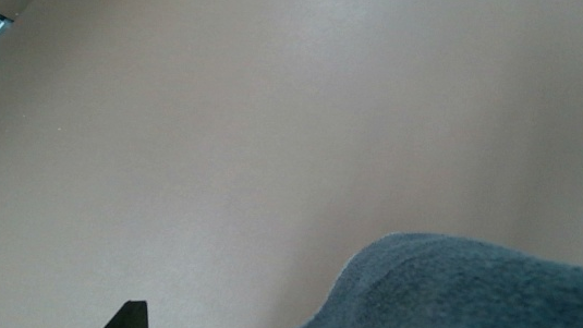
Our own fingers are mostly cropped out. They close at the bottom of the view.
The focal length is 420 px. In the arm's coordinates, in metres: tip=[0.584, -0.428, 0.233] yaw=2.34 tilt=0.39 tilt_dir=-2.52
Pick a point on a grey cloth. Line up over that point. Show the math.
Grey cloth: at (433, 322)
Where the gripper would land: (263, 297)
Gap right in the image ~ 0.066 m
Gap up in the image ~ -0.004 m
Image right, in the arm's axes = (cos(yaw), sin(yaw)) = (cos(2.34), sin(2.34)) = (-0.696, 0.718)
Image up, in the arm's axes = (-sin(yaw), cos(yaw)) = (-0.718, -0.696)
Move = gap right * image right + gap up * image up = 0.066 * (-0.696, 0.718) + (-0.004) * (-0.718, -0.696) = (-0.043, 0.050) m
Target = tip + move = (0.584, -0.428) + (-0.043, 0.050) = (0.541, -0.378) m
Distance to move = sqrt((-0.043)**2 + 0.050**2) = 0.066 m
Lined up before the move (within 0.02 m)? 0.066 >= 0.02, so no
